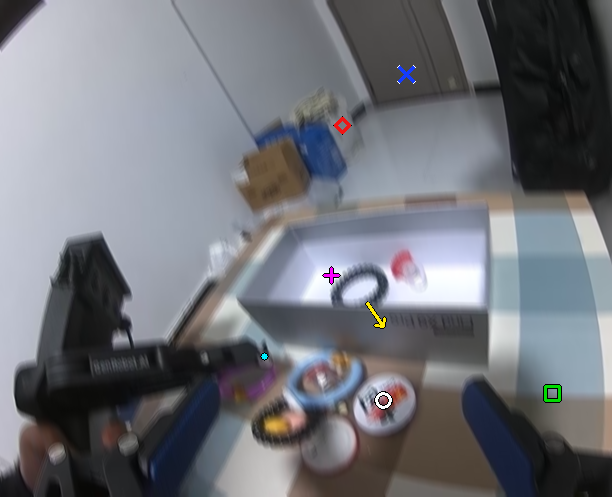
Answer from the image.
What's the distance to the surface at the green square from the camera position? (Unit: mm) 114
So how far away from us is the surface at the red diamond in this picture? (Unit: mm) 1526
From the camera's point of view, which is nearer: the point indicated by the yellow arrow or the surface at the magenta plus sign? point indicated by the yellow arrow
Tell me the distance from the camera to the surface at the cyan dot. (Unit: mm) 201
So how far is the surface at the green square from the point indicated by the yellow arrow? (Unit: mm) 117
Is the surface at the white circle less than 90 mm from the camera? No
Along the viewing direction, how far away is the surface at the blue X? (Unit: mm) 2048
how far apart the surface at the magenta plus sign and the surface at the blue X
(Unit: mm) 2413
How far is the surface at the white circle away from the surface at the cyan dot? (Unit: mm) 89
